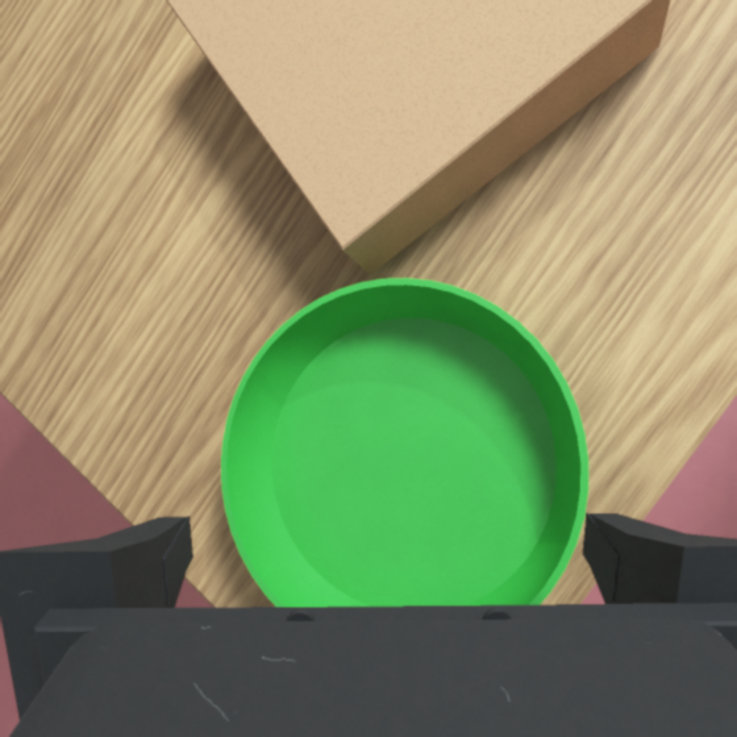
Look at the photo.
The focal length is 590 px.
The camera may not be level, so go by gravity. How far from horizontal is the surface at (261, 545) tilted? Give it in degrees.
74
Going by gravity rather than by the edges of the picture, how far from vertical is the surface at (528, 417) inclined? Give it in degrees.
90
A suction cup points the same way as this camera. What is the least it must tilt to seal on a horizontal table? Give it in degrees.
19
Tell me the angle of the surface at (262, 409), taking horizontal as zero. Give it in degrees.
67
